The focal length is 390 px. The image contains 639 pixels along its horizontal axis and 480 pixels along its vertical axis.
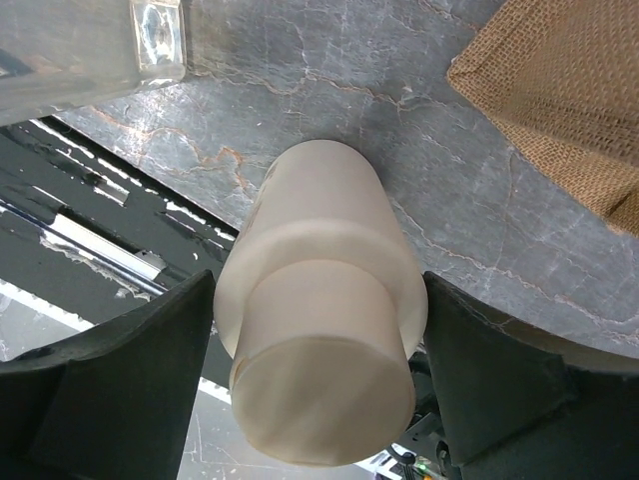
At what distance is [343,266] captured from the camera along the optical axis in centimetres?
11.1

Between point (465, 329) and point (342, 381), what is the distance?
0.038 meters

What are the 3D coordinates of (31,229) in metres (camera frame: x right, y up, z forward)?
(-0.179, 0.007, 0.240)

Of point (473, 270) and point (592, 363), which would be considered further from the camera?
point (473, 270)

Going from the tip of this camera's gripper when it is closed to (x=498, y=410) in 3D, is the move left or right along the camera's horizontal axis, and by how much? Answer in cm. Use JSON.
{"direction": "right", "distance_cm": 4.2}

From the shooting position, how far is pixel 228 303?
0.122m

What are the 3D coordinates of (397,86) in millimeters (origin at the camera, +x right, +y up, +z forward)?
(42, 82, 206)

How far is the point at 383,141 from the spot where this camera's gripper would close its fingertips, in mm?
107

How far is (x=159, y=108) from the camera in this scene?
212 millimetres

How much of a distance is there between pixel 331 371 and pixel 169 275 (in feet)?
0.636

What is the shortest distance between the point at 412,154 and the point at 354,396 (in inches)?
6.34

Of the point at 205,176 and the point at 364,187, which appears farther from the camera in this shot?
the point at 205,176

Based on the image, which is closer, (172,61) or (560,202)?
(172,61)

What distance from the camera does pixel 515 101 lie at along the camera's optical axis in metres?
0.176

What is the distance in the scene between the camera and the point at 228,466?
0.339 meters

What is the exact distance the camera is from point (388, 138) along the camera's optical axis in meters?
0.218

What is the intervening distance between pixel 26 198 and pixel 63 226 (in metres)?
0.025

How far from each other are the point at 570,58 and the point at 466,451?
0.140m

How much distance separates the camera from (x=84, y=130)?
21.8 cm

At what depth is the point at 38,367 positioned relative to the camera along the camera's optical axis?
2.46 inches

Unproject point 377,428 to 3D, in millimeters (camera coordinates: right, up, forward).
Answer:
(15, -47, 97)

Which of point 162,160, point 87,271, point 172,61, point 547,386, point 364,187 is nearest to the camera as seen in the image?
point 547,386

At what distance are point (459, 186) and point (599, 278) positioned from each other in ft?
0.394

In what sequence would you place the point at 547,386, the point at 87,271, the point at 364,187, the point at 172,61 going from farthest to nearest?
the point at 87,271 → the point at 172,61 → the point at 364,187 → the point at 547,386

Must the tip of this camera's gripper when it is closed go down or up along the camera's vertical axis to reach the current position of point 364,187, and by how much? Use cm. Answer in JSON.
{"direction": "up", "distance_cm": 3.8}

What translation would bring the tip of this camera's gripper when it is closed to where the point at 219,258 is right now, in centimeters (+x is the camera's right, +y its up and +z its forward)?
(-6.3, 0.6, 10.1)

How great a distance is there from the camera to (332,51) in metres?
0.199
